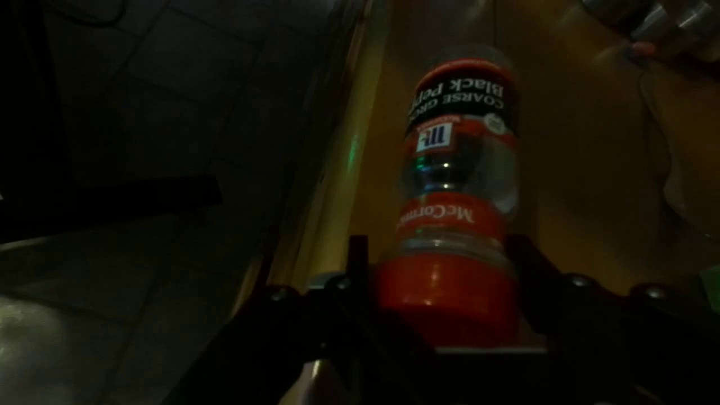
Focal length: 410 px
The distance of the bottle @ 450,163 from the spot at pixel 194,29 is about 134.5 cm.
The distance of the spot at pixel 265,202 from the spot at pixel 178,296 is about 31.2 cm.
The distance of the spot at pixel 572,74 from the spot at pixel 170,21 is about 126.3 cm.
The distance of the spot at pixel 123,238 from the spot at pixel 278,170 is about 41.3 cm.
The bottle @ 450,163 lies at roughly 15.3 cm from the camera.
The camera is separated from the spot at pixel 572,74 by 33.0 cm.
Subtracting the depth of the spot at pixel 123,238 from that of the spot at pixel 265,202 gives 16.4 cm.
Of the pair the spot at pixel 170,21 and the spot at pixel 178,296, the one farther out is the spot at pixel 170,21.
